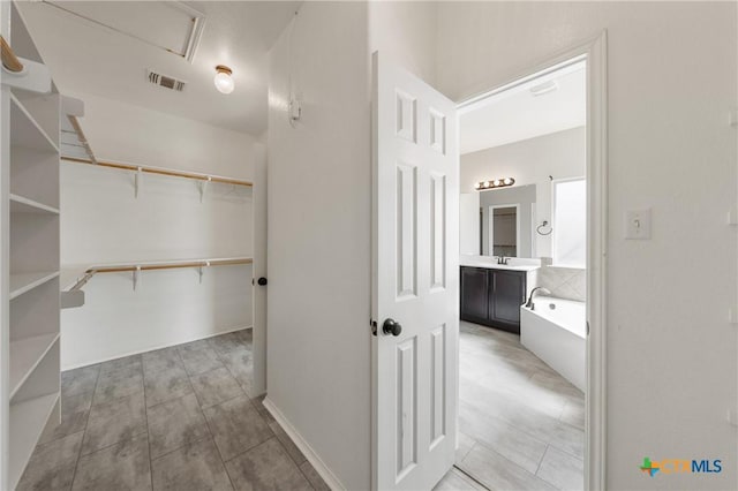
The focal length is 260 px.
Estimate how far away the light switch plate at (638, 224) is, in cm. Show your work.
Edge pixels: (638, 209), (638, 240)
True size: about 11.7 cm
Apparent size = 240 - 209 = 31 px
Distance = focal length * true size / apparent size = 260 * 11.7 / 31 = 98.1 cm
